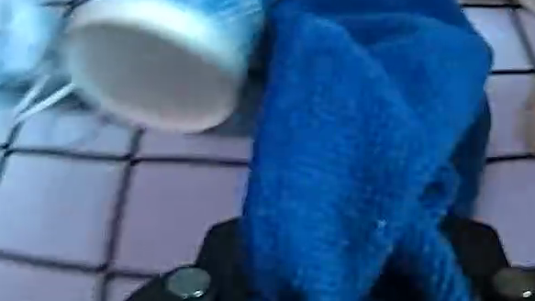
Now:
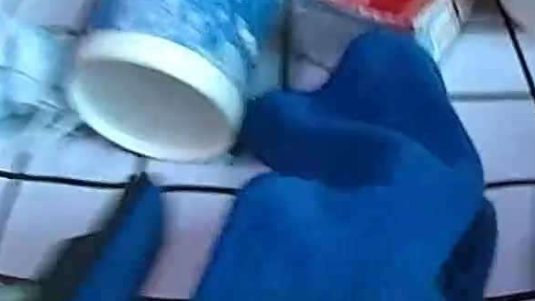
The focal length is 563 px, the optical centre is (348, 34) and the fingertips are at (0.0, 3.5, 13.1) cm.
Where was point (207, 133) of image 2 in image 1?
[207, 102]
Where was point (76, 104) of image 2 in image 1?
[71, 72]
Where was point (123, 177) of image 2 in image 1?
[119, 149]
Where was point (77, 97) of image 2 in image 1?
[72, 66]
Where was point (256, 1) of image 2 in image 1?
out of view
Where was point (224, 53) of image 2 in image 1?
[225, 16]
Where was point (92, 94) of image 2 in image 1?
[87, 62]
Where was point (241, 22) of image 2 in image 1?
out of view
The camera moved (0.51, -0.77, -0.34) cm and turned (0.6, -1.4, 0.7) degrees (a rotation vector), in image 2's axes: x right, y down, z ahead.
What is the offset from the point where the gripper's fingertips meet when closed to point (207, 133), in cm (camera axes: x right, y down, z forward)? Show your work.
In image 1: (207, 102)
Lens distortion: small
Corrected for the turn = (207, 102) rotated by (-0.6, 1.4, -0.7) degrees = (222, 109)
Shift in y = 109 - 133 = -24 px
Pixels from centre = 109 - 34 = 75 px
Depth = (focal length * move down - pixels from centre * move ahead) / shift = (563 * (-0.77) - 75 * (-0.34)) / (-24) = (-433.51 - (-25.5)) / (-24) = -408.01 / (-24) = 17.0 cm
Right of the camera ≈ -4.4 cm
Down from the camera ≈ 3.1 cm
Offset = (right, down, depth) - fingertips = (-4.4, 3.1, 17.0) - (0.0, 3.5, 13.1) = (-4.4, -0.4, 3.9) cm
Between the fingers? no
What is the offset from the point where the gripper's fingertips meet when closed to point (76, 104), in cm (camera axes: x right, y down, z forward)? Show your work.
In image 1: (71, 72)
Lens distortion: too large to triangulate
Depth ≈ 15.5 cm
Right of the camera ≈ -8.2 cm
Down from the camera ≈ 2.1 cm
Offset = (right, down, depth) - fingertips = (-8.2, 2.1, 15.5) - (0.0, 3.5, 13.1) = (-8.2, -1.4, 2.4) cm
Between the fingers? no
